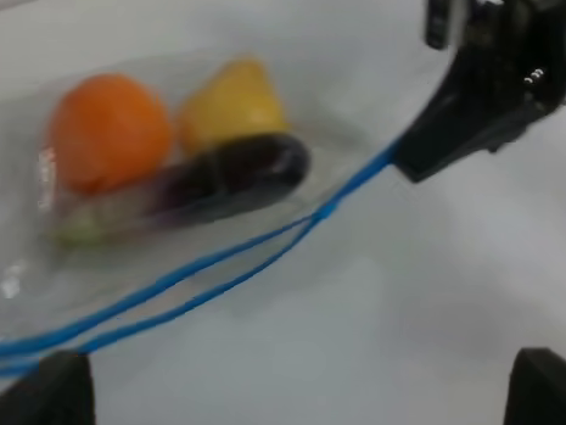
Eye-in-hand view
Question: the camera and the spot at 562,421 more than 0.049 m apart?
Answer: yes

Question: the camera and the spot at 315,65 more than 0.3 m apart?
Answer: yes

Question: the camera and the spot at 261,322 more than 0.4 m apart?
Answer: yes

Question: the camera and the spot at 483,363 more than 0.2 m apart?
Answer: yes

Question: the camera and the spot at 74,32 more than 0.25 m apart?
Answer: yes

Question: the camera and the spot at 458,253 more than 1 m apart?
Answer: no

